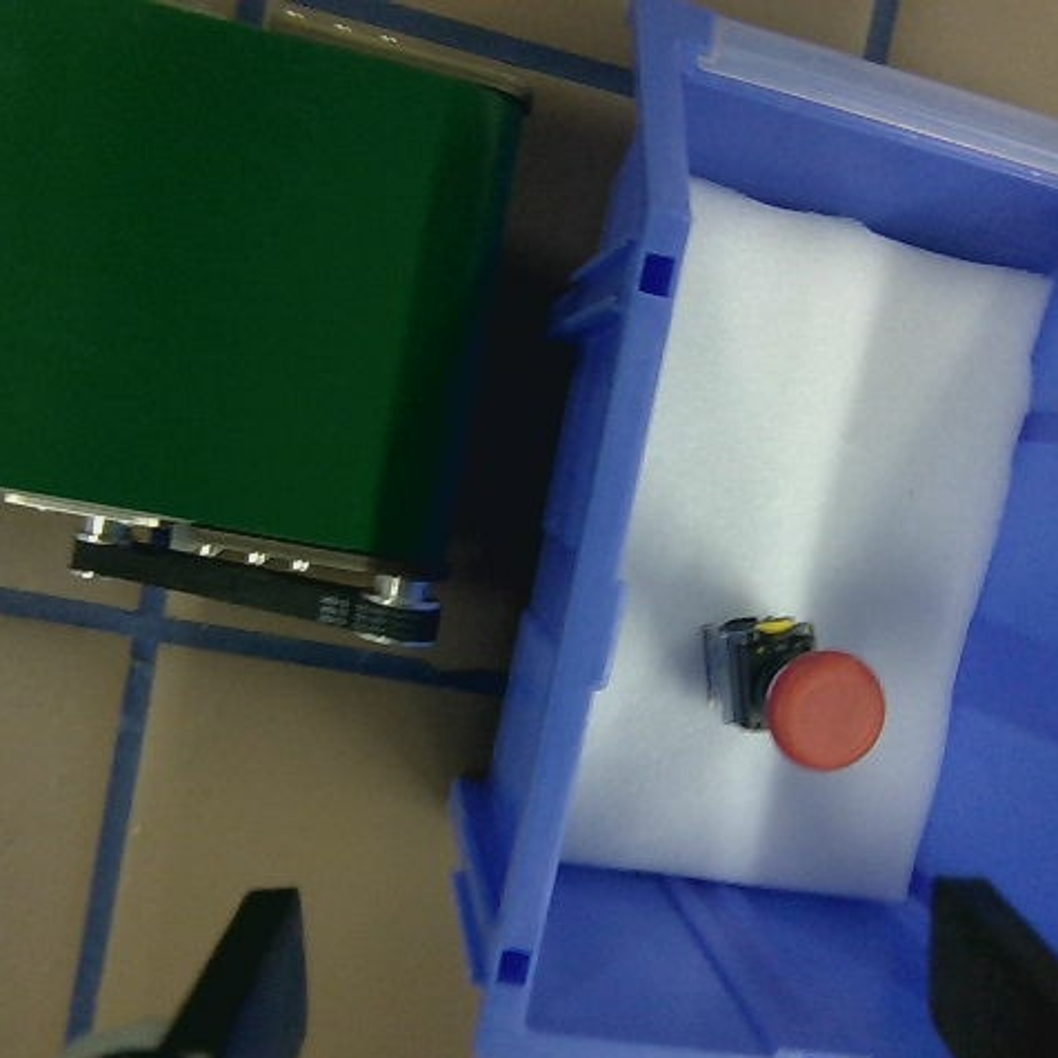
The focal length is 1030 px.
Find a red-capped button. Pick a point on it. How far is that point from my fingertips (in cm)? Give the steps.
Where the fingertips would meet: pixel (609, 905), depth: about 16.0 cm
Red-capped button: pixel (823, 699), depth: about 32.0 cm
Forward = object depth - fingertip depth = 32.0 - 16.0 = 16.0 cm
Right of the fingertips: about 7.8 cm
Down from the fingertips: about -0.6 cm
Straight-line distance = sqrt(forward^2 + right^2 + down^2) = sqrt(16.0^2 + 7.8^2 + (-0.6)^2) = 17.8 cm
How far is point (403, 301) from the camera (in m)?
0.321
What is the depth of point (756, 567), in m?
0.390
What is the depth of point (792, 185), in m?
0.372
